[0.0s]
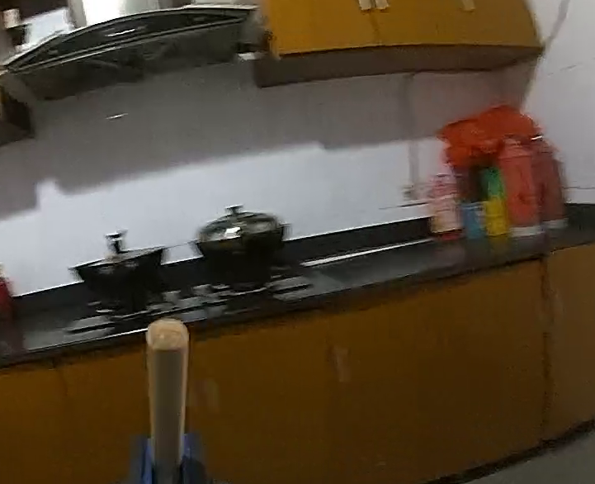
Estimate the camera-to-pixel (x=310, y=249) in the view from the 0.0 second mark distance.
1.98 metres
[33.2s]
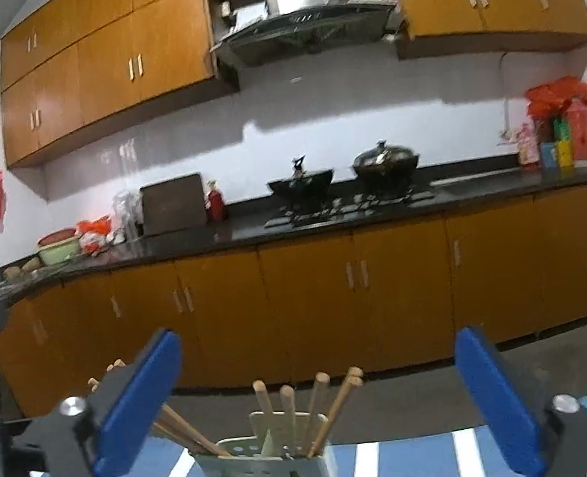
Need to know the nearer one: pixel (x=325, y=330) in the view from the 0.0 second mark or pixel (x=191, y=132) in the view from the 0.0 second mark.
pixel (x=325, y=330) in the view from the 0.0 second mark
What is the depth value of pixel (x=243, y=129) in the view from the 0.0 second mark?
1.92 metres
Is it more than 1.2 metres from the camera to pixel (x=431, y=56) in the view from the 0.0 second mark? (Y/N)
Y
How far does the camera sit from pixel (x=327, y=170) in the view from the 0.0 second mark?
1.99 metres
